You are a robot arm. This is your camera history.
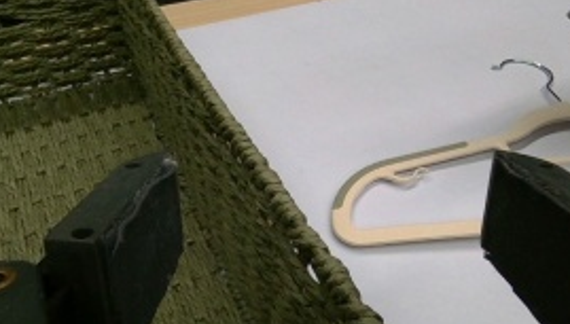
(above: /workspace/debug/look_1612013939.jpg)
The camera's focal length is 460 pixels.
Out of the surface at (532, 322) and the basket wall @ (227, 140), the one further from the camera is the surface at (532, 322).
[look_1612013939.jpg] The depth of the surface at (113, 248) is seventy-three millimetres.
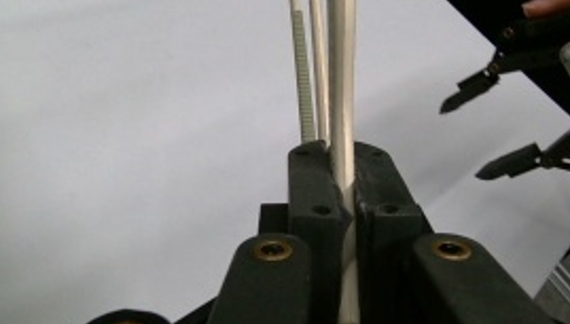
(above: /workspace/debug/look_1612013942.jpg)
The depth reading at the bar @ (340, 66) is ninety-one millimetres.
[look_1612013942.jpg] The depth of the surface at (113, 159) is three hundred thirty-one millimetres.
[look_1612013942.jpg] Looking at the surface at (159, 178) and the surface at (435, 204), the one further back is the surface at (435, 204).
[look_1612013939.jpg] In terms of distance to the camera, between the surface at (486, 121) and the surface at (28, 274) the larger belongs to the surface at (486, 121).
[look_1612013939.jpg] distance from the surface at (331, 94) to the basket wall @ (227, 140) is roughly two hundred thirty-three millimetres
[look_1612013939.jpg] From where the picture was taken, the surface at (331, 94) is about three hundred ninety-one millimetres away.
